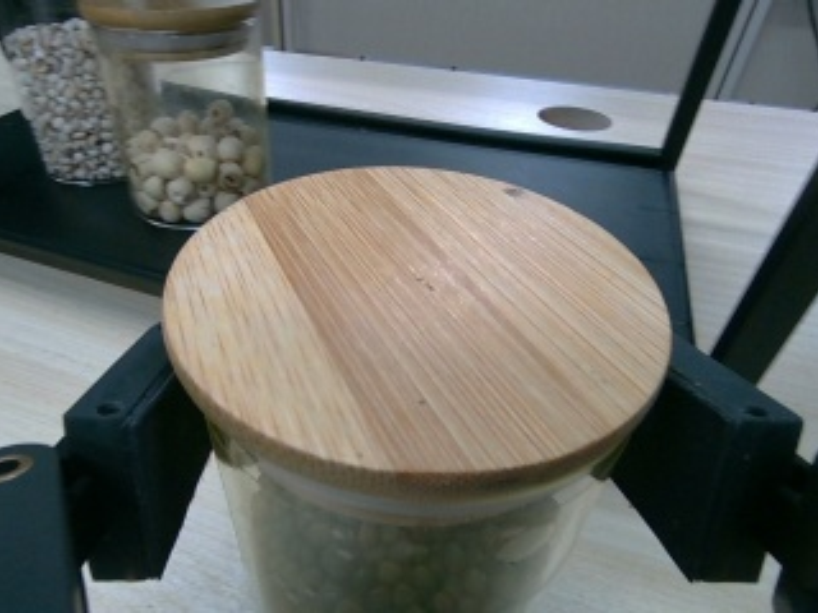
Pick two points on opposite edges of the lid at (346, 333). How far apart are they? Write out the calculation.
Physical span ≈ 6.4 cm
Edge pixels: (164, 333), (668, 333)
Apparent span = 668 - 164 = 504 px
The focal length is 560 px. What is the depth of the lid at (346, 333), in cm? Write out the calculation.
Depth = focal length · physical span / apparent span = 560 · 6.4 / 504 = 7.1 cm
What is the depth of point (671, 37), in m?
1.547
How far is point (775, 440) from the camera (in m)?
0.066
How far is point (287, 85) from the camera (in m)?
0.510
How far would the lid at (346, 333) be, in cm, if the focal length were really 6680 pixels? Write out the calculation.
Depth = focal length · physical span / apparent span = 6680 · 6.4 / 504 = 84.8 cm
